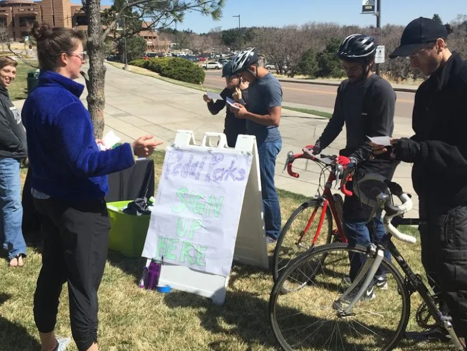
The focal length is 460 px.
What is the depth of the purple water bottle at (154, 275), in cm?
359.8
